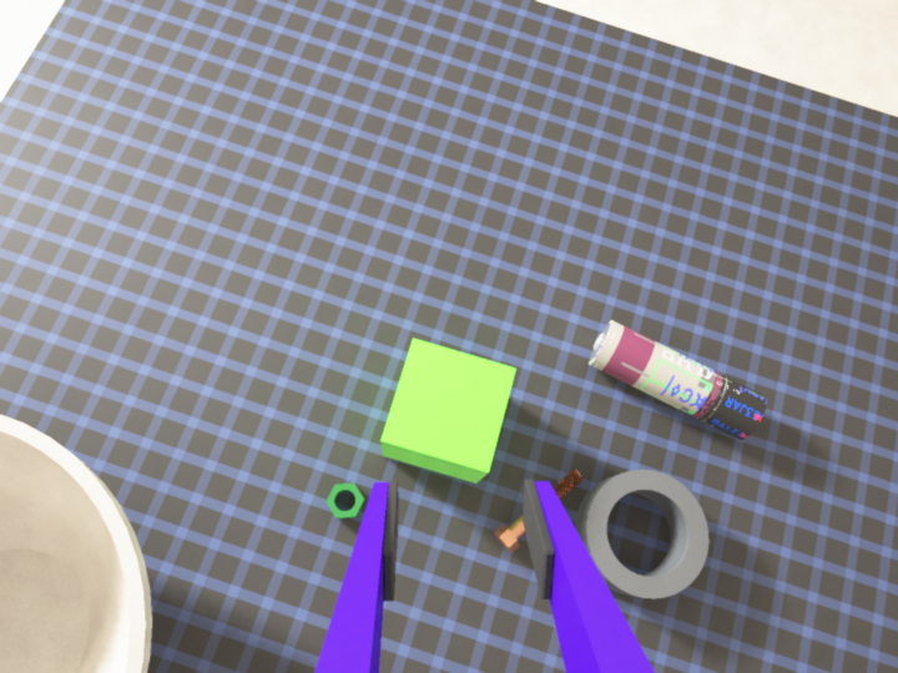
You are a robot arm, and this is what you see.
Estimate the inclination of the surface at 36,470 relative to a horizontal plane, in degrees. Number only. 63
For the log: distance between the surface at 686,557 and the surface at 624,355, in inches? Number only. 3.2
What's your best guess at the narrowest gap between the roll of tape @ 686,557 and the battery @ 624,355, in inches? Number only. 1.2
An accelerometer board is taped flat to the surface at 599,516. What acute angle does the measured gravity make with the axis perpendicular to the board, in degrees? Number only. 0
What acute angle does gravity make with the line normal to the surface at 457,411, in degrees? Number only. 0
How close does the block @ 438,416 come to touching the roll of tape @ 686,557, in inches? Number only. 1.7
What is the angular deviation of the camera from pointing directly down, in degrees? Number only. 18
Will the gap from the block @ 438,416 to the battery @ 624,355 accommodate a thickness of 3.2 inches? No.
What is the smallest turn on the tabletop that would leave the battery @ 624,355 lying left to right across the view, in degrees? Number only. 27
